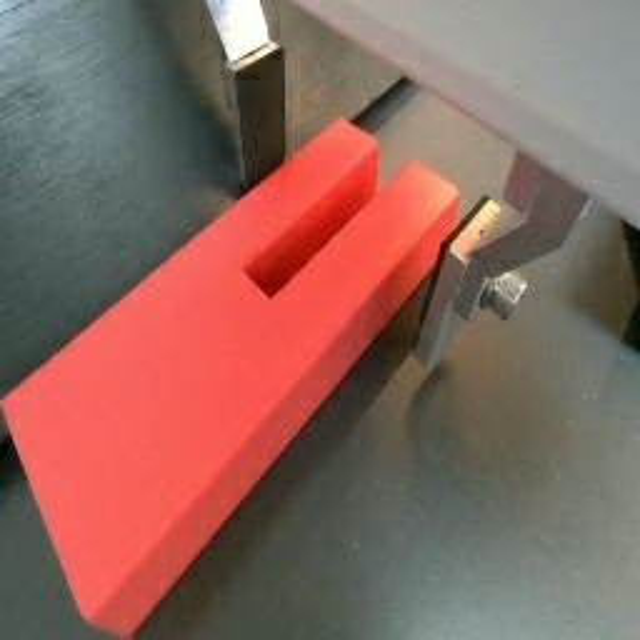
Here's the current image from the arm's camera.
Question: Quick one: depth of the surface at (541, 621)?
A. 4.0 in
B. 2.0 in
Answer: A

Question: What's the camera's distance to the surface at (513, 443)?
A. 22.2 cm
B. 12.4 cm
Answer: B

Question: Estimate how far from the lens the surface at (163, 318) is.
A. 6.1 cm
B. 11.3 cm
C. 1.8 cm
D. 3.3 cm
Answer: B

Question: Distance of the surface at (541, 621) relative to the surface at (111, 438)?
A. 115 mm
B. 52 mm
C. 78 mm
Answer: A

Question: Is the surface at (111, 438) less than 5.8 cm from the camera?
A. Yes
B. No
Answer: B

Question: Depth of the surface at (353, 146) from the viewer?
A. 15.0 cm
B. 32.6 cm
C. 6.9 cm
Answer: A

